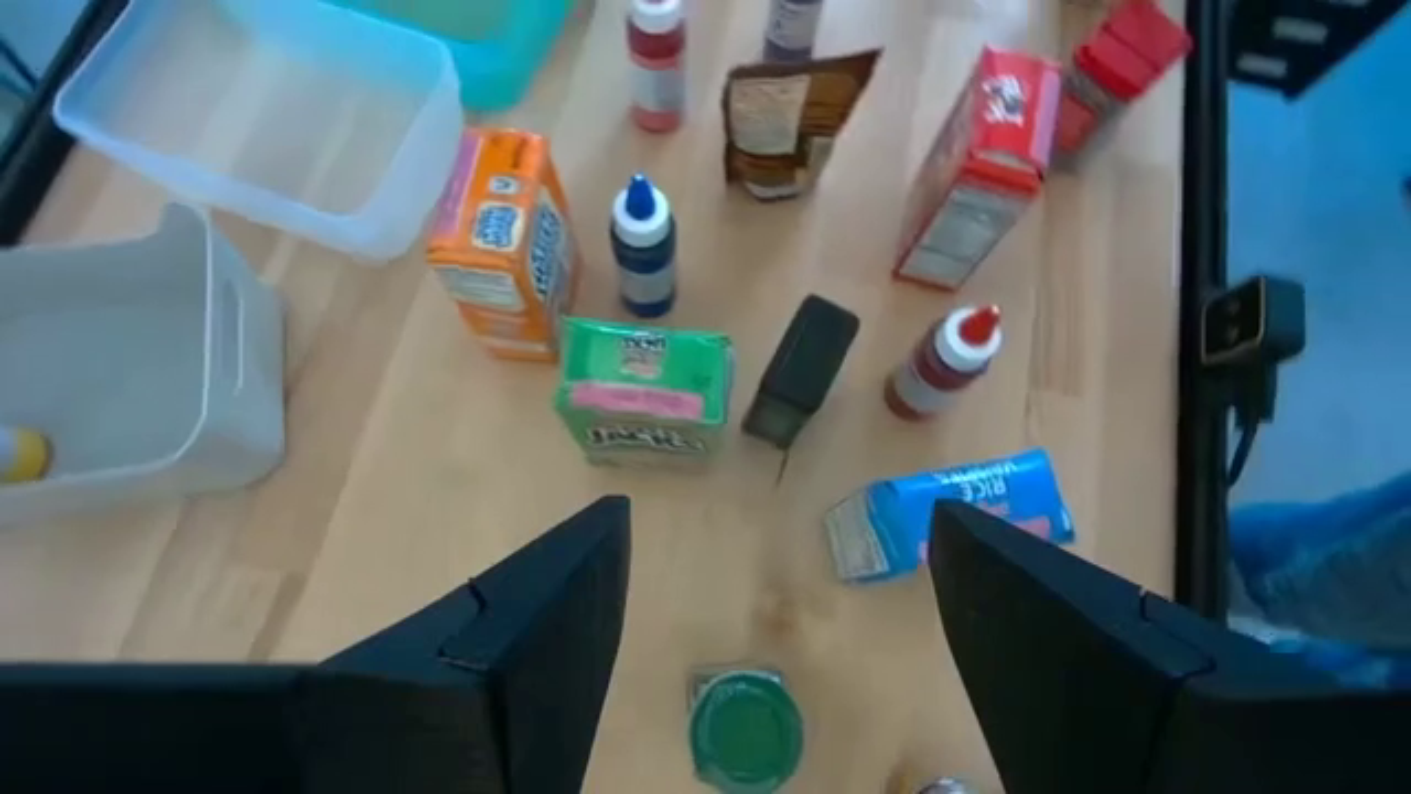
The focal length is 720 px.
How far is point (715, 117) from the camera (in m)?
0.48
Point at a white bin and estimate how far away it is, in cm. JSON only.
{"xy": [139, 318], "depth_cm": 41.5}
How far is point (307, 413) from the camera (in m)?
0.41
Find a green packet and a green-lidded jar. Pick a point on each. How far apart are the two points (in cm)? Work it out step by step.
Green packet: pixel (644, 376), depth: about 29.3 cm
Green-lidded jar: pixel (746, 720), depth: about 27.3 cm
Gap across the image: about 13.9 cm
Depth gap = 29.3 - 27.3 = 2.0 cm
Distance = sqrt(gap across the image^2 + depth gap^2) = sqrt(13.9^2 + 2.0^2) = 14.0 cm
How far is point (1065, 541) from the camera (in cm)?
28.5
